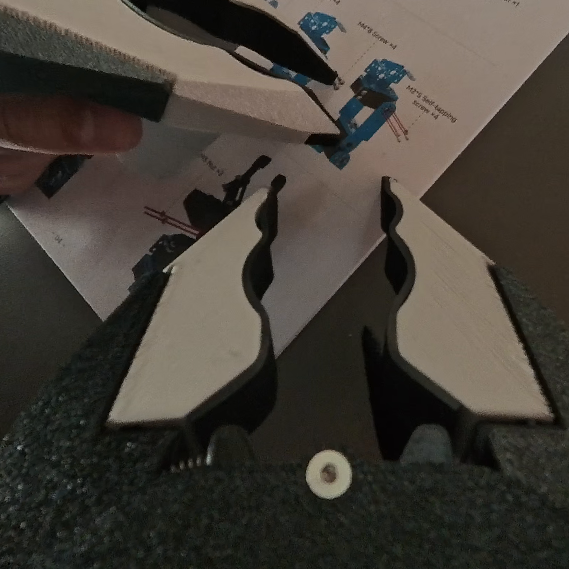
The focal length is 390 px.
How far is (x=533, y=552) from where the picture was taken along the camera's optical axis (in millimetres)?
46

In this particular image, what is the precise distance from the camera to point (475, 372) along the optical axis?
0.068 m

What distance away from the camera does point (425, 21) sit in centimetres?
14.8

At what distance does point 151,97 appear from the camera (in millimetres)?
99

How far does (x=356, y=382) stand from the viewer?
0.468 feet

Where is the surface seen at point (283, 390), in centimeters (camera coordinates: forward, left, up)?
(14.9, -0.1, -3.7)

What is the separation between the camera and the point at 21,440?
0.227 feet

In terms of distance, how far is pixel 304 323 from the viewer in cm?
15.0

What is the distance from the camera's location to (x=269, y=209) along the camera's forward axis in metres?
0.125

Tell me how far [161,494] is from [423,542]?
0.033 m

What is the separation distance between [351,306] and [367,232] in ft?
0.096

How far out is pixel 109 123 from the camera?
0.114 m

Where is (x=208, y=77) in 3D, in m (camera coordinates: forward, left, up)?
(0.104, 0.020, 0.058)

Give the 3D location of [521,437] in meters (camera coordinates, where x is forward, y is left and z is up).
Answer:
(0.059, -0.037, -0.023)
